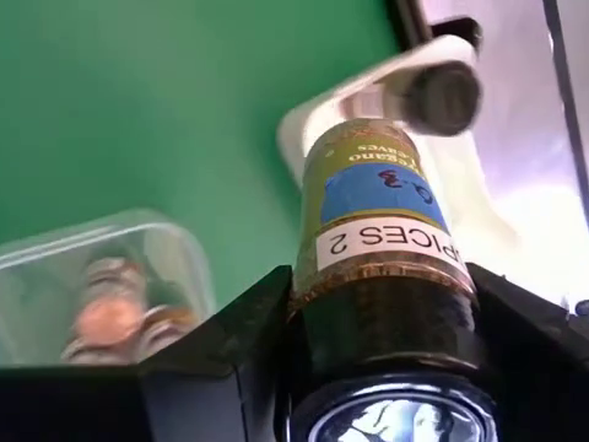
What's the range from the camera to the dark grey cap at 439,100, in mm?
244 mm.
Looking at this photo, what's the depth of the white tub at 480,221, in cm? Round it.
35 cm.
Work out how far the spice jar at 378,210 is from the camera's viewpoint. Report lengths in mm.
93 mm.
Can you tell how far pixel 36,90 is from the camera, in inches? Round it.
10 in.
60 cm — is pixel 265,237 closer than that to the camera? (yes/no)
Yes.
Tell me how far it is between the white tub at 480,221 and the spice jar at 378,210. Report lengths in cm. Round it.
30 cm.
